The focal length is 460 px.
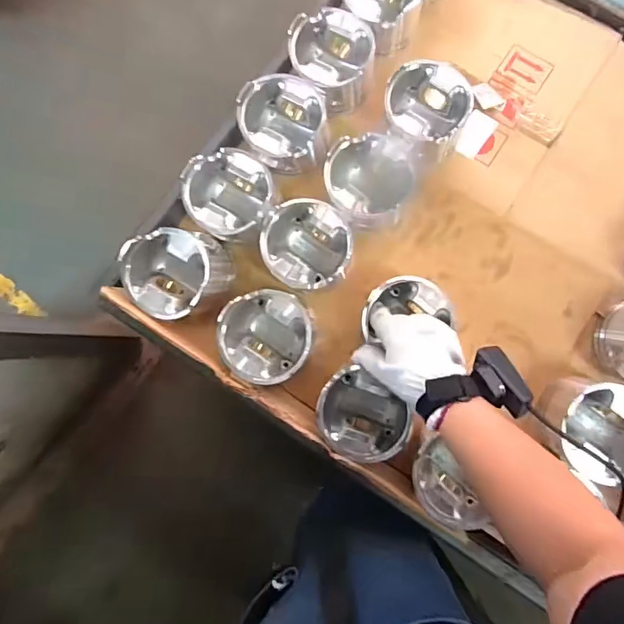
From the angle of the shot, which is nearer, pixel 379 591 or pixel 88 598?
pixel 379 591

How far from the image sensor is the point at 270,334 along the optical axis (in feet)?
2.123

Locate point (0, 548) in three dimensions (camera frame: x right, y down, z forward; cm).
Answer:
(-80.6, 60.8, 140.5)

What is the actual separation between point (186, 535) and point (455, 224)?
1.291 m

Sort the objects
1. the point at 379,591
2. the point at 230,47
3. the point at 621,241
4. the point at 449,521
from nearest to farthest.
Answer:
the point at 379,591
the point at 449,521
the point at 621,241
the point at 230,47

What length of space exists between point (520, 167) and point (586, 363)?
0.286 m

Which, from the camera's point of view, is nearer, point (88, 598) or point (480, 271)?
point (480, 271)

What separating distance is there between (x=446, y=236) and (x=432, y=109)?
0.176m

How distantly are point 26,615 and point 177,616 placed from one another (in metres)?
0.380

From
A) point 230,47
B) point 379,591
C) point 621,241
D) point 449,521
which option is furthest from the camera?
point 230,47

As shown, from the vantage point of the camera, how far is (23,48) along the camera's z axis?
1.363 m

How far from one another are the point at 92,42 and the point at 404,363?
127.4 centimetres

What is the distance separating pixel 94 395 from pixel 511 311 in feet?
3.669

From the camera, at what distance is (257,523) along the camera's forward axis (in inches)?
60.00

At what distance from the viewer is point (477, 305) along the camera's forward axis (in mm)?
623

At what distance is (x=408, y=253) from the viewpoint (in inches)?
24.93

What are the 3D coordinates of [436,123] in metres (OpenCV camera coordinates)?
(0.175, -0.264, 0.601)

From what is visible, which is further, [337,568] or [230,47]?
[230,47]

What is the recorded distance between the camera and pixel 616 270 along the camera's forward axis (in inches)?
23.34

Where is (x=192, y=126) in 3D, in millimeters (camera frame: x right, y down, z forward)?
(-366, -592, 1446)

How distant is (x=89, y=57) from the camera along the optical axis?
1.253m

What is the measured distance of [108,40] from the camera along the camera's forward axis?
122.1 cm

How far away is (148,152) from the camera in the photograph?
140.4 cm
